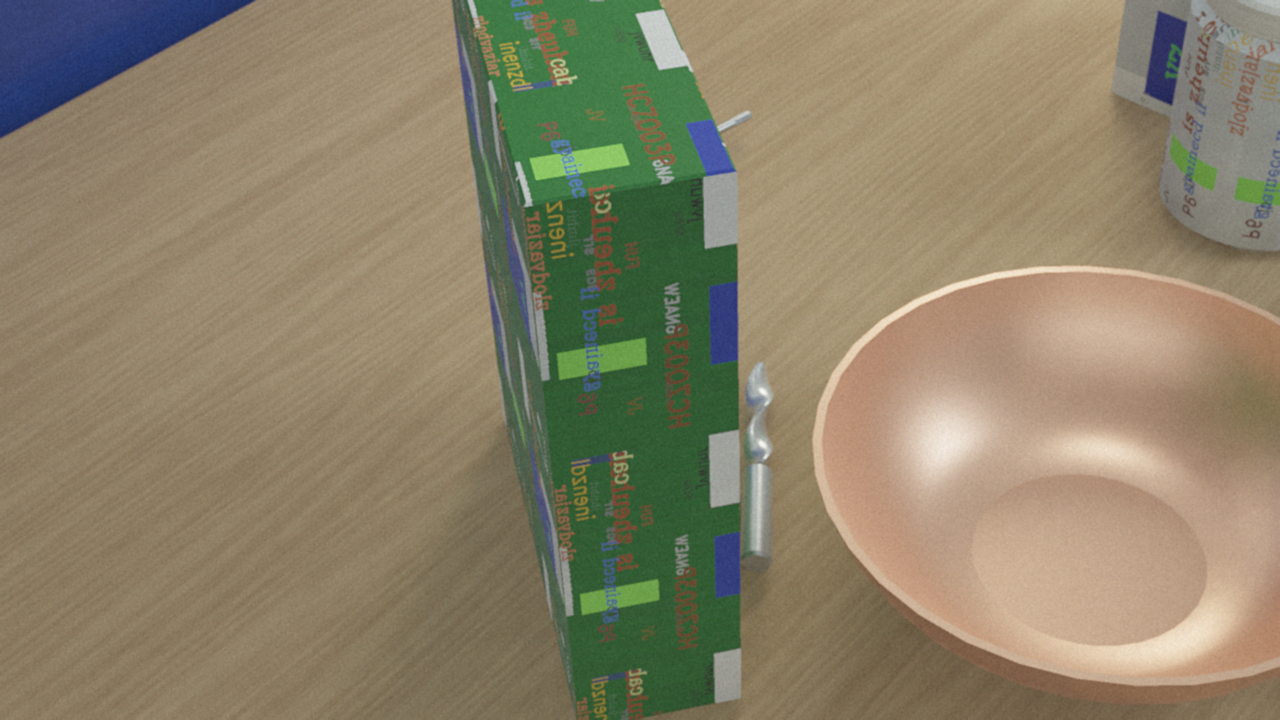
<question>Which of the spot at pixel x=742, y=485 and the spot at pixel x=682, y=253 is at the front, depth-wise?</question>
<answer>The spot at pixel x=682, y=253</answer>
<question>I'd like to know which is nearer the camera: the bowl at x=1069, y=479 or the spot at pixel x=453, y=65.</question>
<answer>The bowl at x=1069, y=479</answer>
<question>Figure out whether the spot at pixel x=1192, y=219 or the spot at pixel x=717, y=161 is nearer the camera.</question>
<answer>The spot at pixel x=717, y=161</answer>
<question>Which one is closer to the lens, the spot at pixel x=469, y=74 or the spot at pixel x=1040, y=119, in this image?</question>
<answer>The spot at pixel x=469, y=74</answer>
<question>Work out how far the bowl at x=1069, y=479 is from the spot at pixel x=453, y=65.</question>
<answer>15.4 in</answer>
